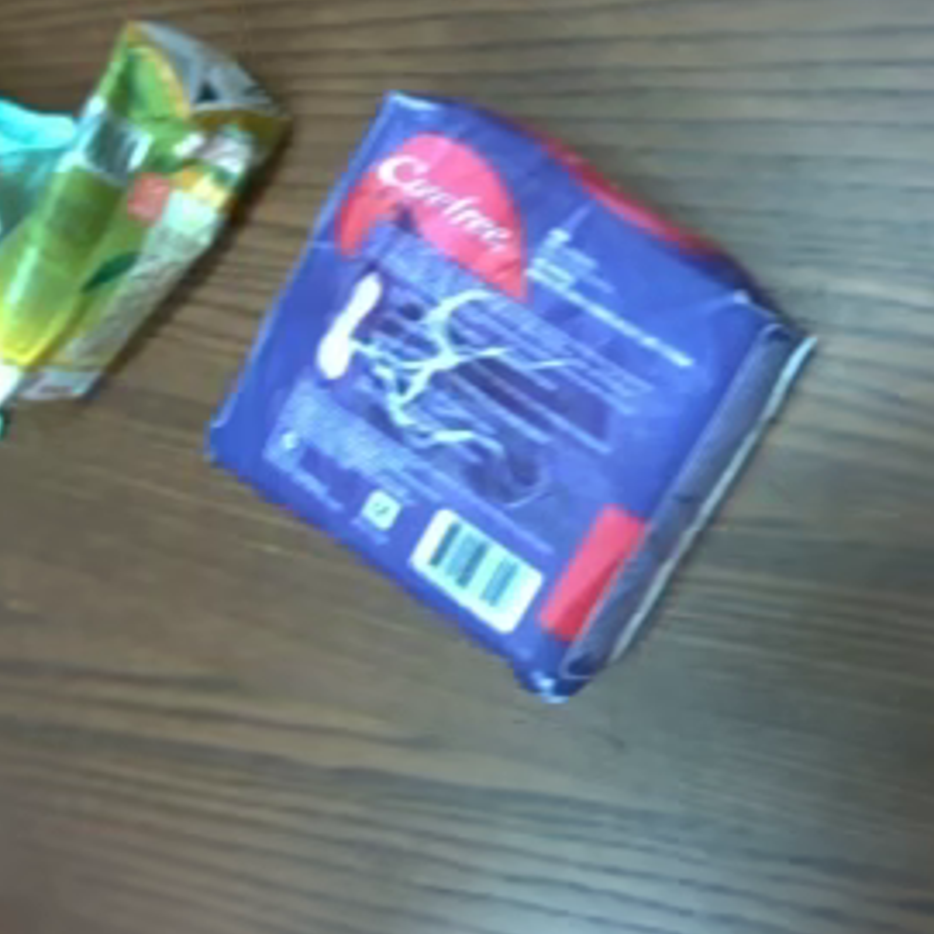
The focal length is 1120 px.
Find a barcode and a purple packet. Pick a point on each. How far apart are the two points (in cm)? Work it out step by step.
Barcode: pixel (463, 560), depth ≈ 29.5 cm
Purple packet: pixel (522, 367), depth ≈ 29.1 cm
Difference in the image plane ≈ 5.3 cm
Depth difference = 29.5 − 29.1 = 0.4 cm
Straight-line distance = √(difference in the image plane² + depth difference²) = √(5.3² + 0.4²) = 5.3 cm
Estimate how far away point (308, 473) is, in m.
0.313
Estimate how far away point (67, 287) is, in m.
0.347
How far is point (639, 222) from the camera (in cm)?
28.5
